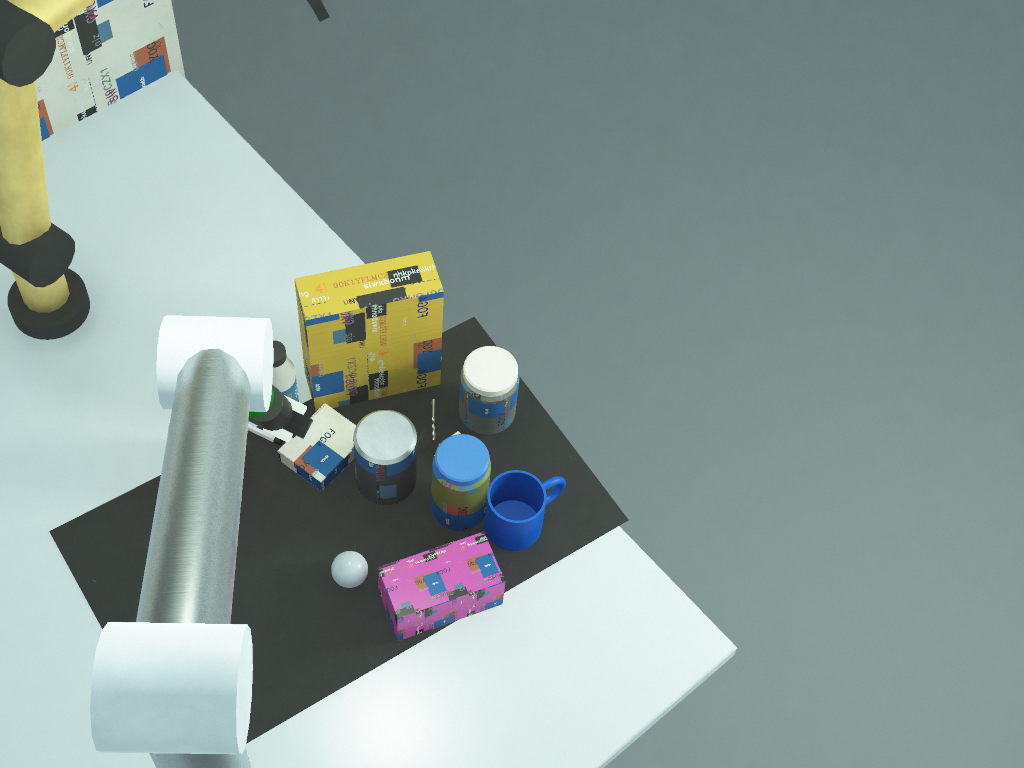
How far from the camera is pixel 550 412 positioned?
2570mm

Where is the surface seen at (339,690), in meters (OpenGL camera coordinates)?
(-0.195, -0.346, -1.644)

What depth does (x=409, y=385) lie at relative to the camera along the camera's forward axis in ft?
6.05

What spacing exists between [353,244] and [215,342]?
1442 millimetres

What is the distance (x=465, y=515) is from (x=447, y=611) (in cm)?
11.9

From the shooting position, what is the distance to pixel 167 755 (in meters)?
1.02

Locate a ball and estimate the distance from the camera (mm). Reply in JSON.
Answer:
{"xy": [349, 569], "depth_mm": 1678}

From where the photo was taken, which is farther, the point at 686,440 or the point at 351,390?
the point at 686,440

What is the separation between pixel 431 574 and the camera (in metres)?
1.65

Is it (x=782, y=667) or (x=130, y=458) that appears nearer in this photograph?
(x=130, y=458)

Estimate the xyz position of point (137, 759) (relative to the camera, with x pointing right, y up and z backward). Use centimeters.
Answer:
(-40.9, -41.0, -159.0)

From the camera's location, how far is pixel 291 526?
5.732 ft

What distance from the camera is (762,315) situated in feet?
8.89

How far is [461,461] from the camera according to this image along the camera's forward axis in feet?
5.44

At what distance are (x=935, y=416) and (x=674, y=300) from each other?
51.5 cm

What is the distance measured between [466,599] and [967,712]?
1.06 m

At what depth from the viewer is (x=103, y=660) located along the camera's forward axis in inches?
37.73

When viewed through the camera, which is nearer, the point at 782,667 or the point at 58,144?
the point at 58,144
